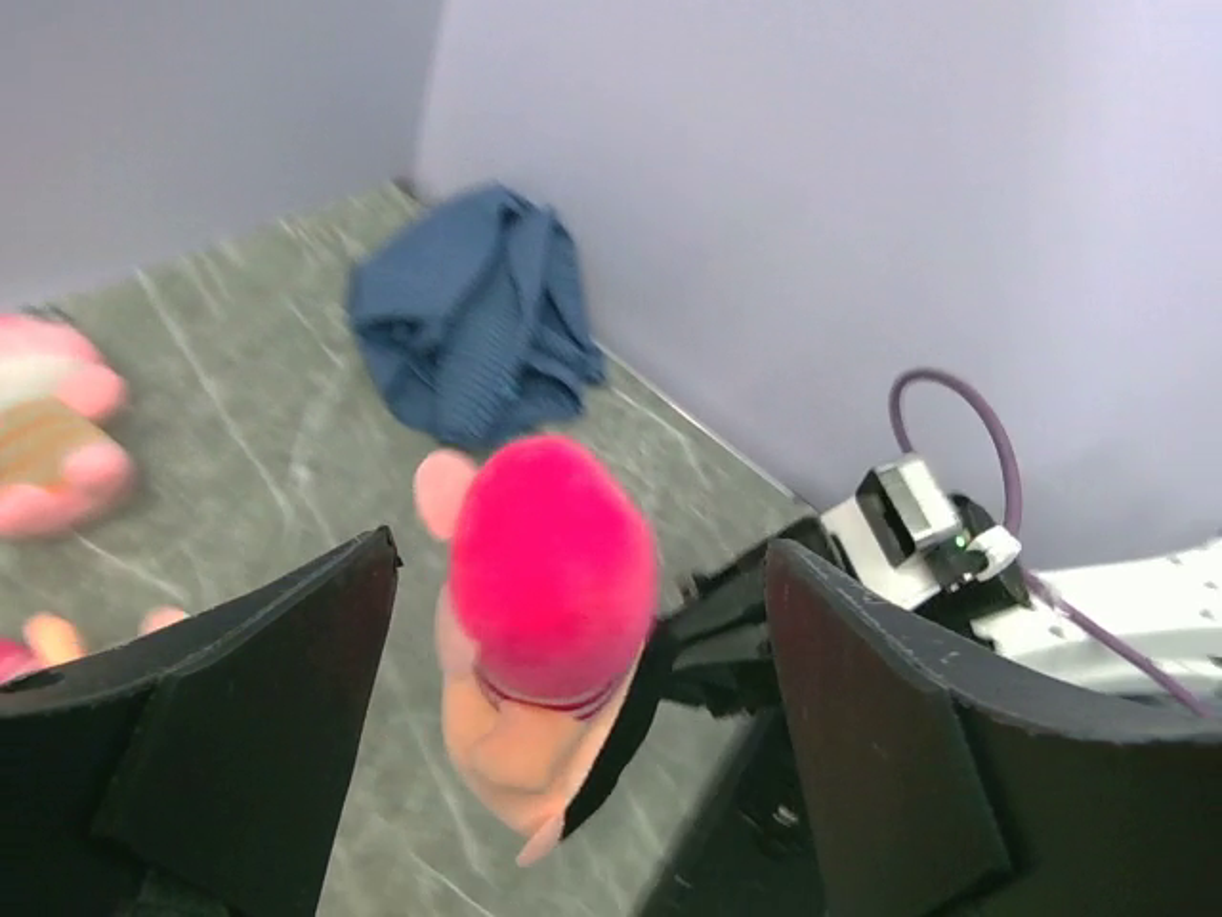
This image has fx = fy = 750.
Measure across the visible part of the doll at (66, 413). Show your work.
Actual size ≈ 15.8 cm
Edges: (66, 323), (66, 530)
Size in the image = 530 - 323 = 207 px
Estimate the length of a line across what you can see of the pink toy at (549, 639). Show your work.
Actual size ≈ 13.5 cm
Edges: (526, 439), (568, 802)
Size in the image = √((568 - 526)² + (802 - 439)²) = 365 px
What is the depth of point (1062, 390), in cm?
67.8
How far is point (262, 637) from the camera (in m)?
0.094
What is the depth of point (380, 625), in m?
0.143
